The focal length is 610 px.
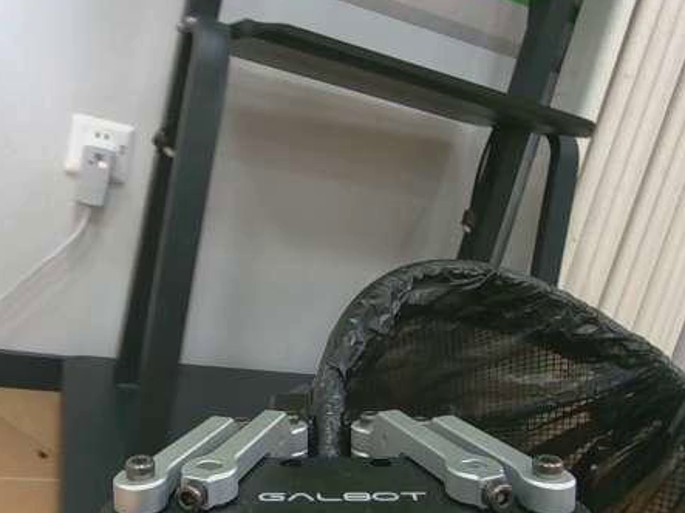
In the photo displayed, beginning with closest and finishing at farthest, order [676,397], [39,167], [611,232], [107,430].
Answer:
[676,397]
[107,430]
[39,167]
[611,232]

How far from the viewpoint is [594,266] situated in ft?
3.46

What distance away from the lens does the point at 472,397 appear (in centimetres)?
29.4

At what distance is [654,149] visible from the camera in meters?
1.05

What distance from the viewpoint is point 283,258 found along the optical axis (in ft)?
3.31

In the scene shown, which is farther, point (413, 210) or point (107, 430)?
point (413, 210)

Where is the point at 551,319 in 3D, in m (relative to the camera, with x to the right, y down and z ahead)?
(0.096, 0.029, 0.287)

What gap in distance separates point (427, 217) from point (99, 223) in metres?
0.55

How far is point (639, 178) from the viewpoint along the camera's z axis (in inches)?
41.30

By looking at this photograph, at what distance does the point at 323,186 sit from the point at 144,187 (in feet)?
0.95

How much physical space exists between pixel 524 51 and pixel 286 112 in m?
0.38

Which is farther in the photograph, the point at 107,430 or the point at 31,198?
the point at 31,198

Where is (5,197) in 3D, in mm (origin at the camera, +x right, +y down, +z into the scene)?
(-482, -86, 826)

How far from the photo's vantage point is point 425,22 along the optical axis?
99.3 cm

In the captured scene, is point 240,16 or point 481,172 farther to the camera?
point 481,172

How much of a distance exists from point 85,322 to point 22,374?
12.5 cm

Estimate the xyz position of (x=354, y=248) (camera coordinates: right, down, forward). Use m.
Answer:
(0.020, -0.015, 1.053)

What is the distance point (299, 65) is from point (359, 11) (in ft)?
0.77

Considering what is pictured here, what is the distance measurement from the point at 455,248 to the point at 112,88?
64.6 cm

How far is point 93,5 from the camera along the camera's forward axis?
0.81 metres

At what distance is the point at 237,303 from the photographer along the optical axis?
3.283 feet

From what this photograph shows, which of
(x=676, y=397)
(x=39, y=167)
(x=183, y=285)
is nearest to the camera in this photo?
(x=676, y=397)

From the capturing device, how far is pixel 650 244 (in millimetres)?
1091
